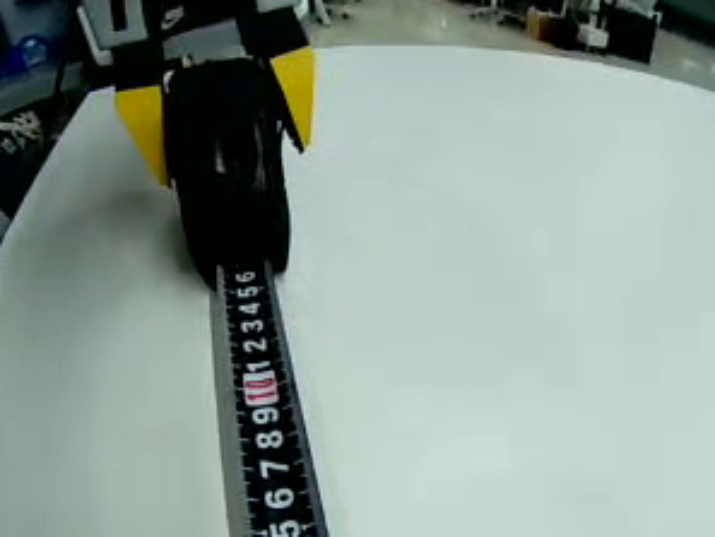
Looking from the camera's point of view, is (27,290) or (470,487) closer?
(470,487)

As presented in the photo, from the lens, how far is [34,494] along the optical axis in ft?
0.442

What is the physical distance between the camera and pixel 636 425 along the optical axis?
0.165 metres

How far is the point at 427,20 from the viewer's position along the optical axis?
158.38 inches

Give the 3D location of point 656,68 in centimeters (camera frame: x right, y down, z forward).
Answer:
(261.3, -197.3, 375.9)

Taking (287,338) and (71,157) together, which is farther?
(71,157)

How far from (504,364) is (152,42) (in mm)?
200

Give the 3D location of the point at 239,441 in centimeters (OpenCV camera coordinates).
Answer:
(-3.5, 5.0, 13.9)

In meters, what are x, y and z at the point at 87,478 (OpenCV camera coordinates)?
(-0.090, 0.066, 0.142)

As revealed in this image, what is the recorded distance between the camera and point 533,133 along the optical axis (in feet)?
1.214

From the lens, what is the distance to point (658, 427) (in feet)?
0.537

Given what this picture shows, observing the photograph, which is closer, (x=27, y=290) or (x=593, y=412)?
(x=593, y=412)

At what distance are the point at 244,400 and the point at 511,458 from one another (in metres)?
0.089

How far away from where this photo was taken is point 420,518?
136 millimetres

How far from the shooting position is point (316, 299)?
0.210m

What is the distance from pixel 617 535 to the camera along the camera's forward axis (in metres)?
0.130

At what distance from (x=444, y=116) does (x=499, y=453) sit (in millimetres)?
290

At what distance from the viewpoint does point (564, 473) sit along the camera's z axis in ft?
0.487

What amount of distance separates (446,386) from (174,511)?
0.335 feet

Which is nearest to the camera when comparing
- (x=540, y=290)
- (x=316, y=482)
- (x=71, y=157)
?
(x=316, y=482)

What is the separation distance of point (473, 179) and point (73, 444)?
0.252 metres

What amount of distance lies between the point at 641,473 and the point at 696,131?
19.18 inches

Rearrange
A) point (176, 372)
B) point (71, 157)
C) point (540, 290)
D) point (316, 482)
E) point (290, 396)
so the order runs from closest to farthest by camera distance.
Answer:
1. point (316, 482)
2. point (290, 396)
3. point (176, 372)
4. point (540, 290)
5. point (71, 157)
